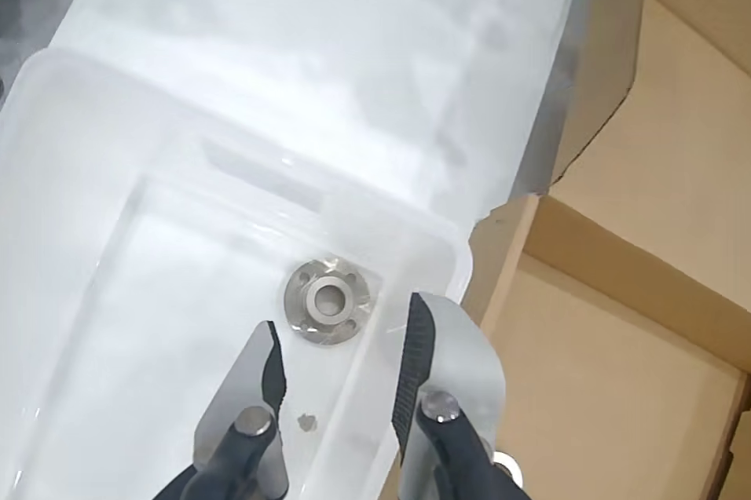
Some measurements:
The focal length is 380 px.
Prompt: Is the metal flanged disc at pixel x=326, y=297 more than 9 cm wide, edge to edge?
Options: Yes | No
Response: No

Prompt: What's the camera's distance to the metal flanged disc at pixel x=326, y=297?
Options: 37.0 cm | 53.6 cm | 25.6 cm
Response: 25.6 cm

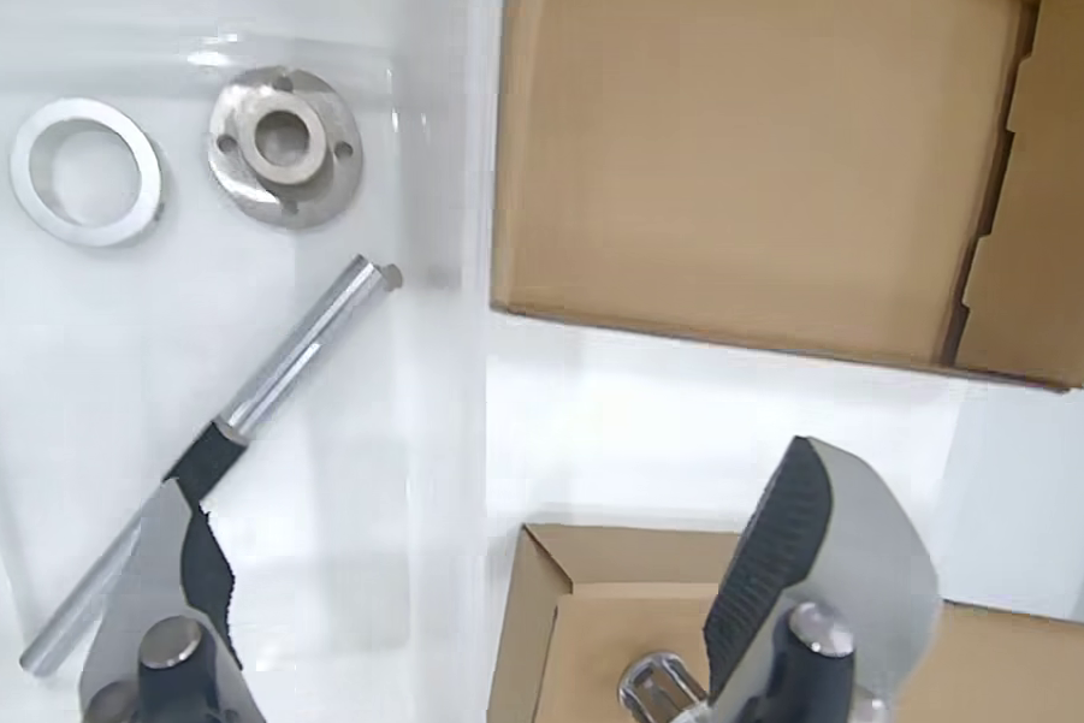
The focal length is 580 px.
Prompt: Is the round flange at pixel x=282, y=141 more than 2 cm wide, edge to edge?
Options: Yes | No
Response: Yes

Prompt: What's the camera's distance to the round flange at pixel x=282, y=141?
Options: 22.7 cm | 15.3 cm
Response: 22.7 cm

